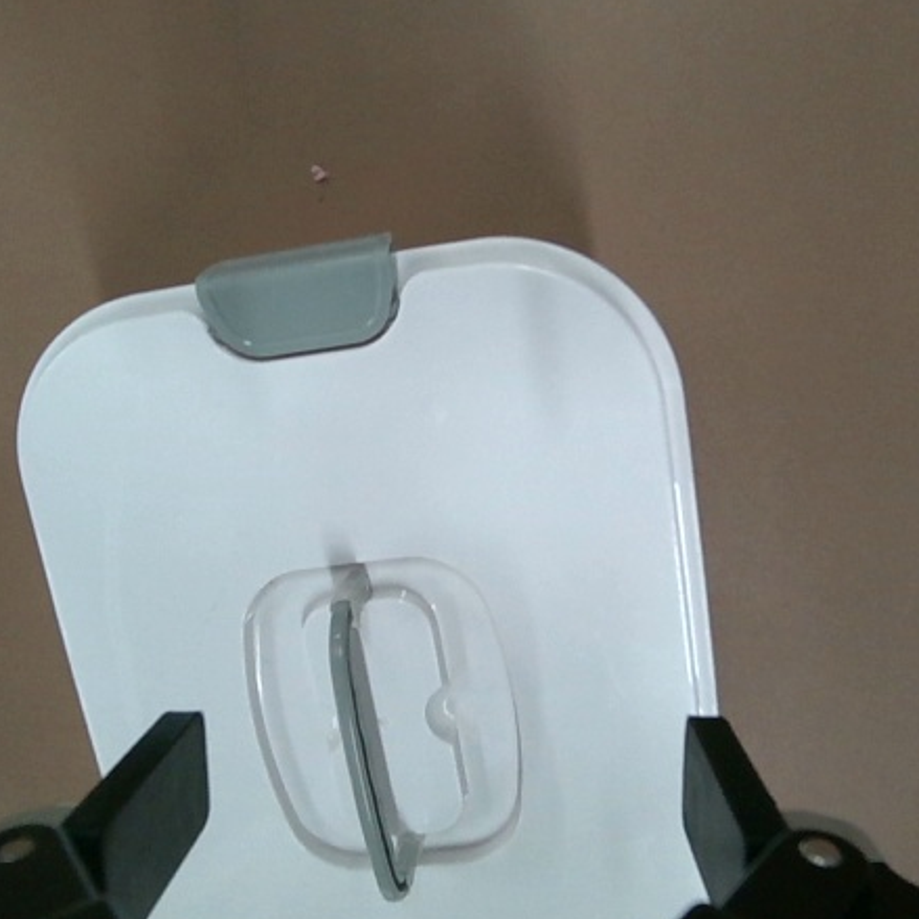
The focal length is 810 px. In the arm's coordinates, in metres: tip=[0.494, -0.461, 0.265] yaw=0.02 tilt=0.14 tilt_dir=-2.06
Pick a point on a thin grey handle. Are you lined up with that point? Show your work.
Thin grey handle: pixel (394, 846)
Spot straight below the gripper: (489, 563)
Offset right in the picture: about -0.037 m
Offset up in the picture: about -0.110 m
Picture right, in the arm's axes = (cos(yaw), sin(yaw)) = (cos(0.02), sin(0.02)) = (1.000, 0.020)
Picture up, in the arm's axes = (-sin(yaw), cos(yaw)) = (-0.020, 1.000)
Move = offset right * picture right + offset up * picture up = -0.037 * (1.000, 0.020) + (-0.110) * (-0.020, 1.000) = (-0.035, -0.111) m
New position = tip + move = (0.494, -0.461) + (-0.035, -0.111) = (0.459, -0.572) m
Length of the move = sqrt((-0.035)^2 + (-0.111)^2) = 0.116 m
Lined up (within 0.02 m)? 0.116 >= 0.02, so no
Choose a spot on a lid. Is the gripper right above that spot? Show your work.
Lid: pixel (398, 549)
Spot straight below the gripper: (489, 563)
Offset right in the picture: about -0.031 m
Offset up in the picture: about 0.005 m
Picture right, in the arm's axes = (cos(yaw), sin(yaw)) = (cos(0.02), sin(0.02)) = (1.000, 0.020)
Picture up, in the arm's axes = (-sin(yaw), cos(yaw)) = (-0.020, 1.000)
Move = offset right * picture right + offset up * picture up = -0.031 * (1.000, 0.020) + 0.005 * (-0.020, 1.000) = (-0.031, 0.004) m
New position = tip + move = (0.494, -0.461) + (-0.031, 0.004) = (0.463, -0.457) m
Length of the move = sqrt((-0.031)^2 + 0.004^2) = 0.031 m
Lined up (within 0.02 m)? 0.031 >= 0.02, so no
